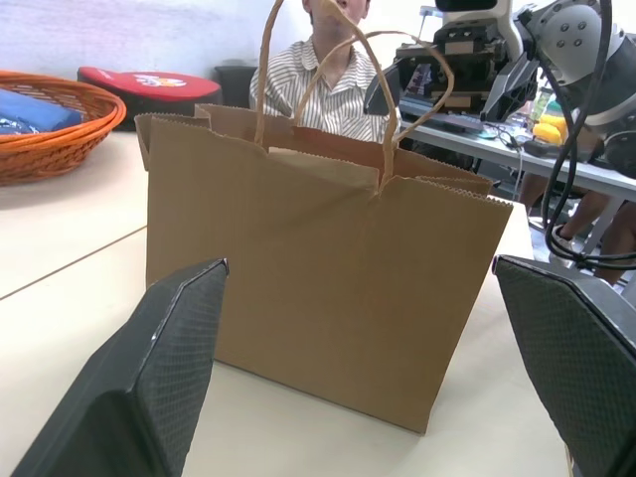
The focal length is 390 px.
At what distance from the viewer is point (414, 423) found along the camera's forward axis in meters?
0.252

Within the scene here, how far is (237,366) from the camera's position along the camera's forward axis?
0.893ft

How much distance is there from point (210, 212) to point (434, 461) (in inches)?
8.18

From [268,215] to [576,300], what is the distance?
7.03 inches

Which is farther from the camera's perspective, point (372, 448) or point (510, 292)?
point (372, 448)

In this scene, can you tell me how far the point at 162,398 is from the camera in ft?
0.201

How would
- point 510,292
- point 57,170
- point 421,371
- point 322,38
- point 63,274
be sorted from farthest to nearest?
1. point 322,38
2. point 57,170
3. point 63,274
4. point 421,371
5. point 510,292

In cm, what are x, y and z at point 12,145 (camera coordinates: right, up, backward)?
(-32.5, 9.9, -40.4)

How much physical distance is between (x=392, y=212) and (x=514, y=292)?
0.120 metres

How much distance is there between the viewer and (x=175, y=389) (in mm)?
65

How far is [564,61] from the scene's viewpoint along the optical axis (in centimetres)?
30.9

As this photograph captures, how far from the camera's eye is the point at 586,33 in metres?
0.294

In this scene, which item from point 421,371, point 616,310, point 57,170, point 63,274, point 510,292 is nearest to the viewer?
point 616,310

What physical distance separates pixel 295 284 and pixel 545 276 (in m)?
0.171

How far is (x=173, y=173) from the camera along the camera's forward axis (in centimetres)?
24.1

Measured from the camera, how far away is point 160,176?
24.4 cm

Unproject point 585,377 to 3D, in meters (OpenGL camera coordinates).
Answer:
(0.046, -0.024, -0.067)

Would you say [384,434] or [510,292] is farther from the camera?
[384,434]

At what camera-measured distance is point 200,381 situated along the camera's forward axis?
0.251 ft

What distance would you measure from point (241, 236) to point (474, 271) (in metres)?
0.135

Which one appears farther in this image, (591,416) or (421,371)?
(421,371)

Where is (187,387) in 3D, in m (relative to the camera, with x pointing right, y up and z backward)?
(-0.024, -0.027, -0.070)

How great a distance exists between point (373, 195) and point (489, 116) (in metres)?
0.105
